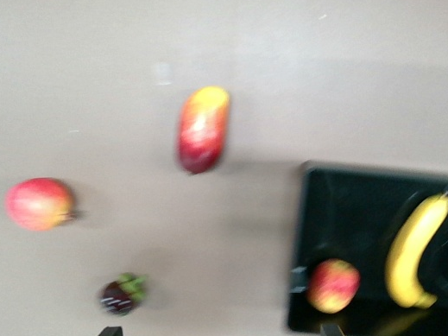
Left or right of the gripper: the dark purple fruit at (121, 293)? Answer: Left!
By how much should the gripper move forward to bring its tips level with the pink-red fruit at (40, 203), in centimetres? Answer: Roughly 31.3 cm.
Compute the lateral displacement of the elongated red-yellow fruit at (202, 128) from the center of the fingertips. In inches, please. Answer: 1.8 in left or so.
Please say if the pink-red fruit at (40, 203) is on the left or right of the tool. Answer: Going by the photo, left.
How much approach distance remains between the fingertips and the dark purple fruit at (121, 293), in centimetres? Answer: Estimated 35.8 cm.
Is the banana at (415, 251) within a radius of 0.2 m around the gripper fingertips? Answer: No.
